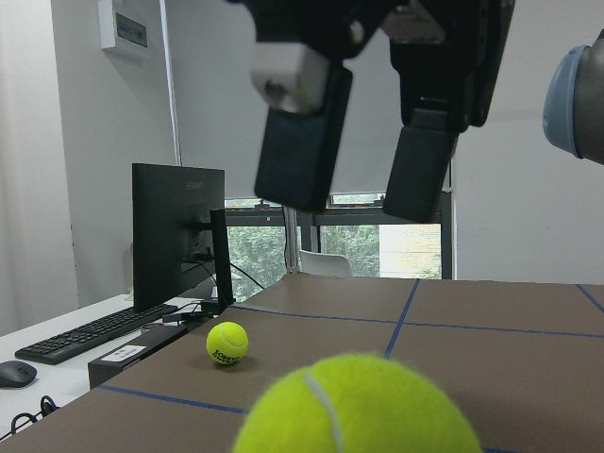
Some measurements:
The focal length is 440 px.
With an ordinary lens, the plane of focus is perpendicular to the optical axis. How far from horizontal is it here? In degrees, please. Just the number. 83
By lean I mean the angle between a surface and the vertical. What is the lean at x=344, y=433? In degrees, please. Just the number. 47
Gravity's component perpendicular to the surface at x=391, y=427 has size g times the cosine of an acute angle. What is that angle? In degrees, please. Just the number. 58
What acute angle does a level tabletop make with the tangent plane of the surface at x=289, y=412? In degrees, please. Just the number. 42
